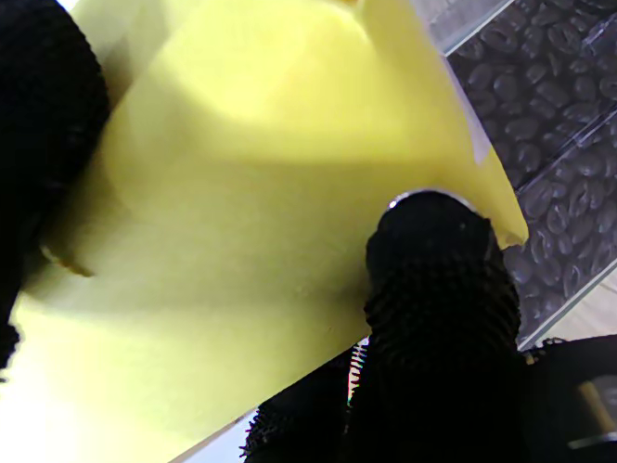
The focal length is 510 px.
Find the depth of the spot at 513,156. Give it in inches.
5.4
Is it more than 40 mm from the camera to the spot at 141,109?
yes
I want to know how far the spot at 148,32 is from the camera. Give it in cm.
8.6
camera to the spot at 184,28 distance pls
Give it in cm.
8.1
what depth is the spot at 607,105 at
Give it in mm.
139
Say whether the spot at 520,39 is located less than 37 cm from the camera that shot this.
yes
